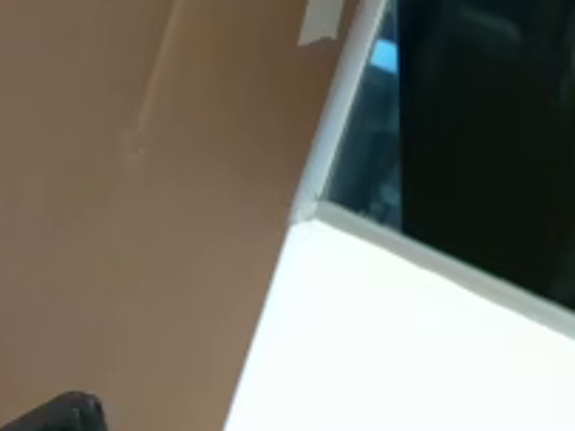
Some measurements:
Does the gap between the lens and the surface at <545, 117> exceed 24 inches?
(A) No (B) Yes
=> B
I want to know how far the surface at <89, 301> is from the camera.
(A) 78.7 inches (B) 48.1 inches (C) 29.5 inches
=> C
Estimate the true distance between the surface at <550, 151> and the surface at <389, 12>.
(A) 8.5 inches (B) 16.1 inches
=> A
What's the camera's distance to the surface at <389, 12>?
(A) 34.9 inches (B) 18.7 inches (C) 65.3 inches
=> A
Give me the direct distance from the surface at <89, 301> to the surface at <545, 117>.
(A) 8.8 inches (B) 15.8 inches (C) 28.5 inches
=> B
